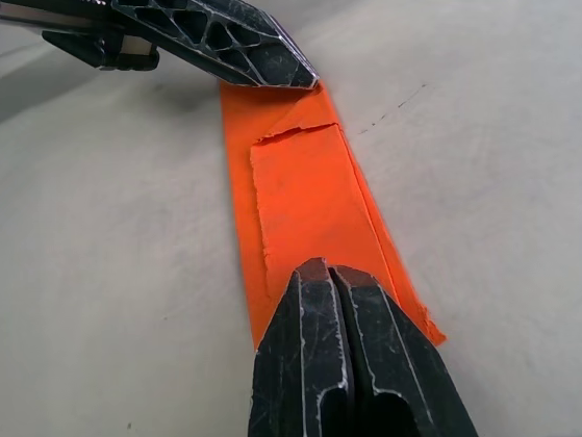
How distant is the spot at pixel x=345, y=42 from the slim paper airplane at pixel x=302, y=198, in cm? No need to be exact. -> Approx. 7 centimeters
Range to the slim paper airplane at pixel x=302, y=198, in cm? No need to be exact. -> Approx. 12 centimeters
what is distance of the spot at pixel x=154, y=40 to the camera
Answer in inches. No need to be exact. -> Approx. 6 inches
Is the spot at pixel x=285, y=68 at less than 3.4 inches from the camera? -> No
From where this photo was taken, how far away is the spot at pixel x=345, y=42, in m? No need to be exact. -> Approx. 0.16 meters
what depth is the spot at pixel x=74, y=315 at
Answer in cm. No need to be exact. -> Approx. 13 centimeters
